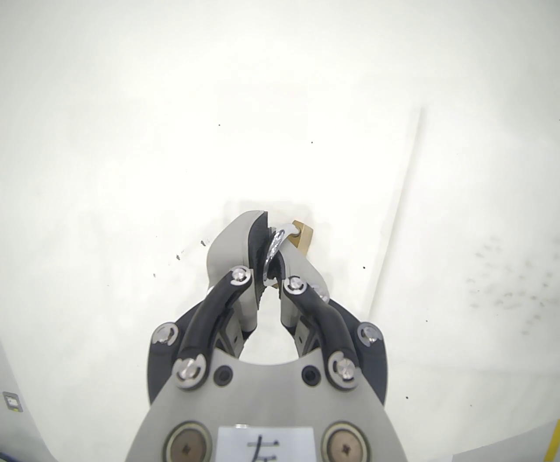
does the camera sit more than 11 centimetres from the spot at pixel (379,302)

Yep

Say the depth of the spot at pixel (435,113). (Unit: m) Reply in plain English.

From where the picture was taken, the spot at pixel (435,113) is about 0.148 metres away.

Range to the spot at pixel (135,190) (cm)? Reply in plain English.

The spot at pixel (135,190) appears at a camera distance of 15.7 centimetres.

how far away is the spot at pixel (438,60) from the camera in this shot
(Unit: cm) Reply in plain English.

The spot at pixel (438,60) has a depth from the camera of 14.3 centimetres.

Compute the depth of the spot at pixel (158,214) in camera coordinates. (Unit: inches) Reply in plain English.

The estimated depth of the spot at pixel (158,214) from the camera is 6.2 inches.

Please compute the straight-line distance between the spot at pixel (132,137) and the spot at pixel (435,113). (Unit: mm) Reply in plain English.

Measured in 3D, the distance from the spot at pixel (132,137) to the spot at pixel (435,113) is 227 millimetres.

